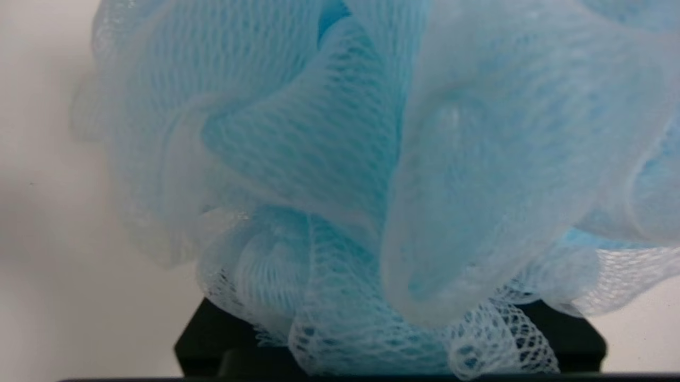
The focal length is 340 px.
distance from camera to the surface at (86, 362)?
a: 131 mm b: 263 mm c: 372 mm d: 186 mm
d
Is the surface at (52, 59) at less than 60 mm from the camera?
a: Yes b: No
b
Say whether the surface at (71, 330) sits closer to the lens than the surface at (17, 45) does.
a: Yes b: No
b
